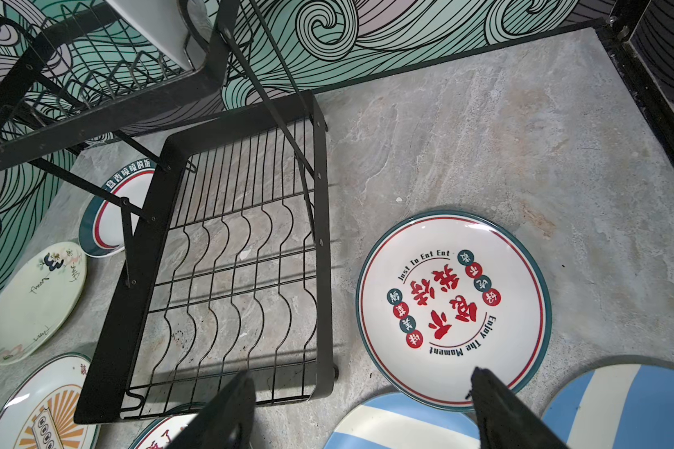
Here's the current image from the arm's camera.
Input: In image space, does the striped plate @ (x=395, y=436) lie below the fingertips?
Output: yes
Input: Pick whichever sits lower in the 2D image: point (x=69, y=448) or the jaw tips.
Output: point (x=69, y=448)
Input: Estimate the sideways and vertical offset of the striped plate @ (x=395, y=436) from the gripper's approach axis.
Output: 3.6 centimetres right, 21.0 centimetres down
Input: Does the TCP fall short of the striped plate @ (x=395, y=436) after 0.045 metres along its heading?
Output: yes
